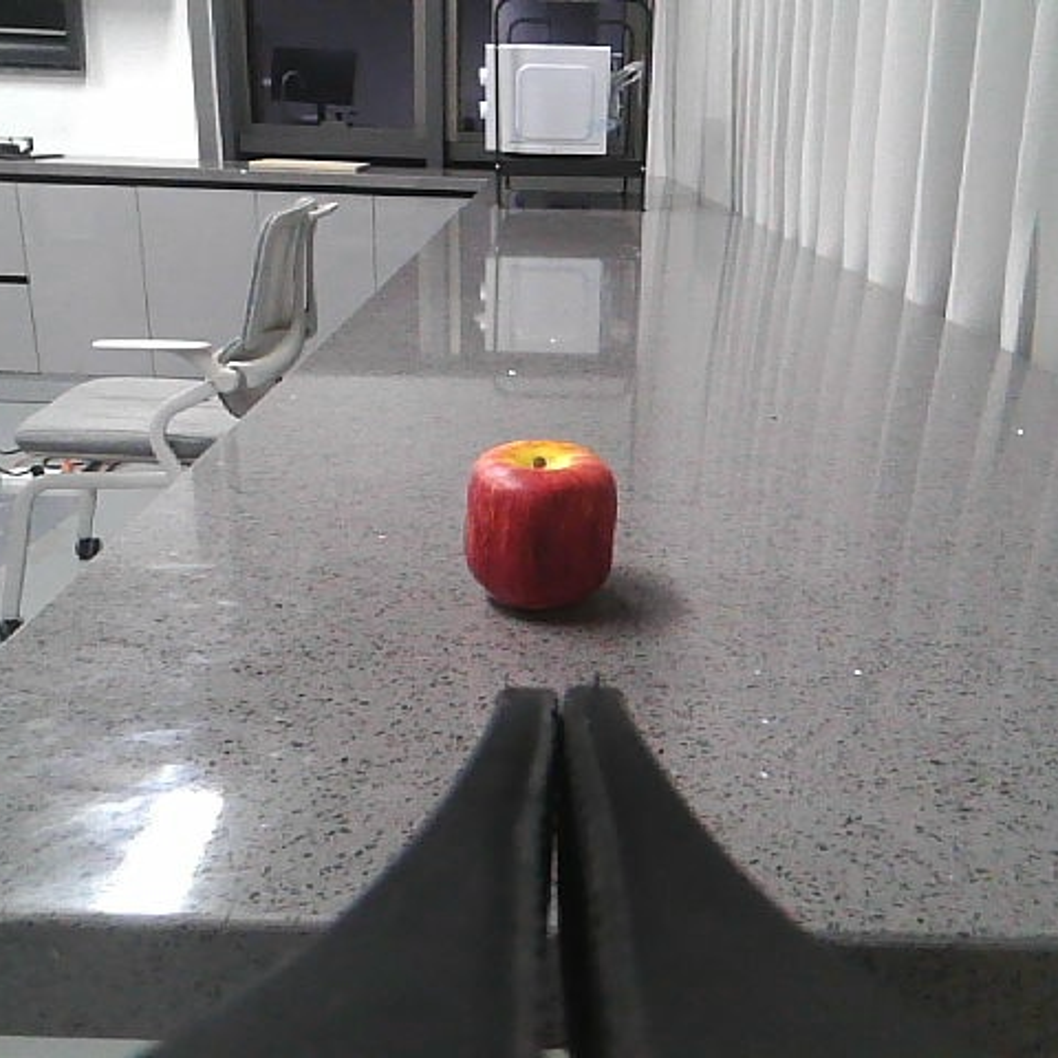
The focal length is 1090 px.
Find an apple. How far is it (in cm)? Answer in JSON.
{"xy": [543, 497], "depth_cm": 44.5}
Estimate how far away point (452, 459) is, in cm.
68.0
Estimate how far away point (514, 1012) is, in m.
0.07
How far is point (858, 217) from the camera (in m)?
1.61
